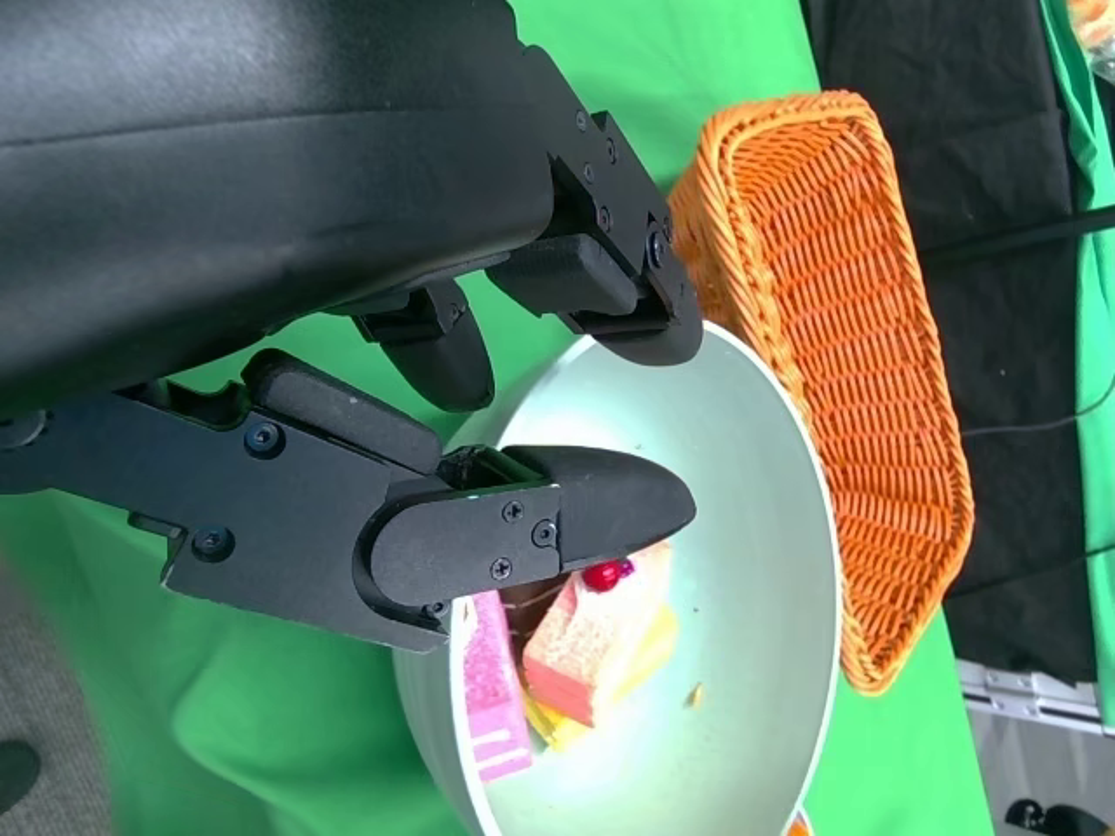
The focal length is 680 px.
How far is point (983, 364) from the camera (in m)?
0.89
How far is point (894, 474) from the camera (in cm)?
44.8
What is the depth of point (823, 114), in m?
0.38
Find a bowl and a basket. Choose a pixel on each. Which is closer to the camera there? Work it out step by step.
Bowl: pixel (725, 765), depth ≈ 29.4 cm
Basket: pixel (791, 230), depth ≈ 45.0 cm
Compare the depths: 29.4 < 45.0
Answer: bowl
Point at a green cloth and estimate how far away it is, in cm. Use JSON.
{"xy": [246, 723], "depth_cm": 22.5}
